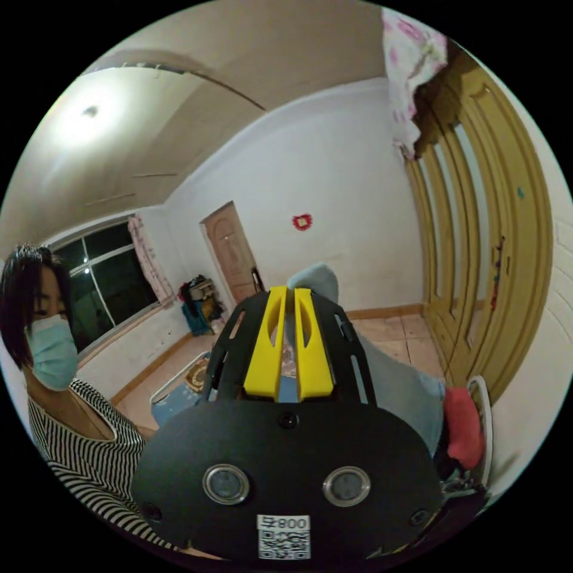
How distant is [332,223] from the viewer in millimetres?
1840

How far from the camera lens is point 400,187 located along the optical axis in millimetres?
1360

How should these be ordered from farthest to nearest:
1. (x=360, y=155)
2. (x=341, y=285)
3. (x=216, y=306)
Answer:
1. (x=216, y=306)
2. (x=341, y=285)
3. (x=360, y=155)

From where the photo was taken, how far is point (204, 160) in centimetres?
192.7

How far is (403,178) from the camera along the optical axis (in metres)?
1.297

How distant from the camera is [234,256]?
2691 mm

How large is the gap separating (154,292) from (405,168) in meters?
4.452

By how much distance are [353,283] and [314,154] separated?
1.653 meters

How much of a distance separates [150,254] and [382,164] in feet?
12.857

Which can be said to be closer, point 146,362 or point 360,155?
point 360,155

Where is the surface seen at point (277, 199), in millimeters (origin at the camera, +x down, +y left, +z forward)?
(-1178, 135, 1933)

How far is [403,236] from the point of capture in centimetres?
158.1

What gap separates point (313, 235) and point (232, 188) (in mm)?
1360

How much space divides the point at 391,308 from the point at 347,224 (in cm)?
127.9

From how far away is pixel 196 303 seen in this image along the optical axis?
9.450 feet

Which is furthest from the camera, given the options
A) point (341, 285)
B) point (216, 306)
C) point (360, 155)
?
point (216, 306)

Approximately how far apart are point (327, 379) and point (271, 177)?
2306 mm

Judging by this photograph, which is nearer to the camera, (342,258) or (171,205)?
(342,258)

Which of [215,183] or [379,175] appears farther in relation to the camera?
[215,183]

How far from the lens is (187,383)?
52.28 inches

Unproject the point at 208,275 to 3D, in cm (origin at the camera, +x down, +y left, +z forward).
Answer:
(-32.7, 158.2, 308.1)

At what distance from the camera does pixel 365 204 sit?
1.599m

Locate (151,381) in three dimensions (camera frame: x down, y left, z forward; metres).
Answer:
(1.581, 2.430, 2.117)
